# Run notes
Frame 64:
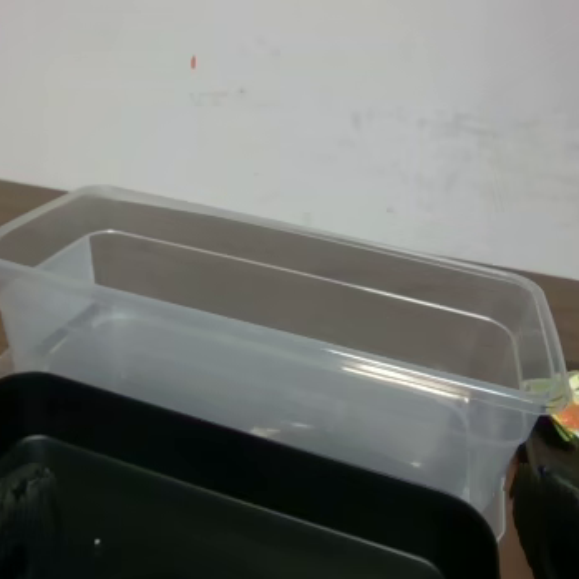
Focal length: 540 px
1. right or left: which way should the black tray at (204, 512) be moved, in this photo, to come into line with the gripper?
Right
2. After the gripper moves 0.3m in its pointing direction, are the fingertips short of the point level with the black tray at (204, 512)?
No
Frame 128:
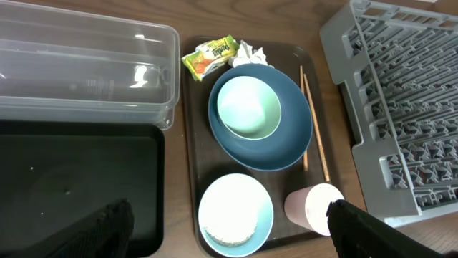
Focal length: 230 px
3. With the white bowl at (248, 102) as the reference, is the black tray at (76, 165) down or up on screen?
Down
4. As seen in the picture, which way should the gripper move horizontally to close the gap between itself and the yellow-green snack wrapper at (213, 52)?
Left
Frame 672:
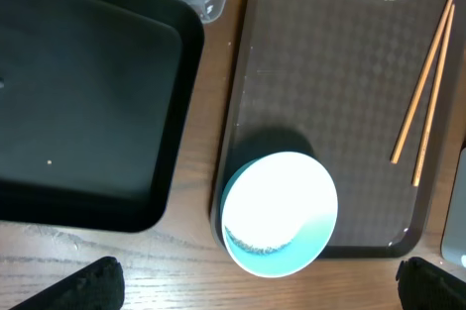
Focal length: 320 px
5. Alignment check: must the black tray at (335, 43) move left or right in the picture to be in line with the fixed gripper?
Left
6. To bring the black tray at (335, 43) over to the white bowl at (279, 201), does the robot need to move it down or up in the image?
Down
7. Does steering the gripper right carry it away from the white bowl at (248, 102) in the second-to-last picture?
No
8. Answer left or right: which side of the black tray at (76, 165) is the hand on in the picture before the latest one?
Right
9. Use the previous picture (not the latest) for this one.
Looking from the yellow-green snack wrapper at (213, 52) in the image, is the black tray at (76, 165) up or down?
Down
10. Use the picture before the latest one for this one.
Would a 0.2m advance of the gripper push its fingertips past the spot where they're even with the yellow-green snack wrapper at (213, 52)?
No
